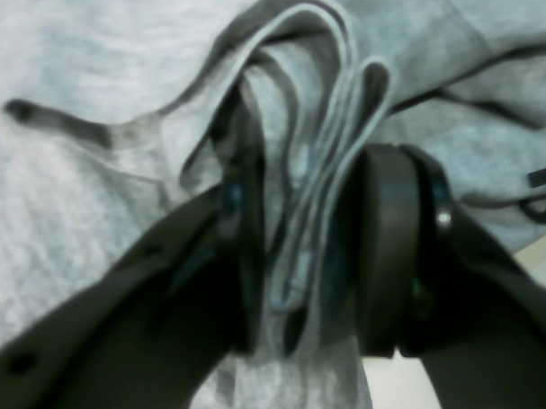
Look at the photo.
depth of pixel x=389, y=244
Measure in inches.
3.5 inches.

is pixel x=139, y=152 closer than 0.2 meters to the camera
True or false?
True.

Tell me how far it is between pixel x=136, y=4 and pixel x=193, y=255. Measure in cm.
9.2 centimeters.

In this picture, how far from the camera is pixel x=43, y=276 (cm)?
14.0 centimeters.

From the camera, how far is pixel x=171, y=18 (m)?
0.142 meters.

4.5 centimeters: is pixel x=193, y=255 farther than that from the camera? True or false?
True.

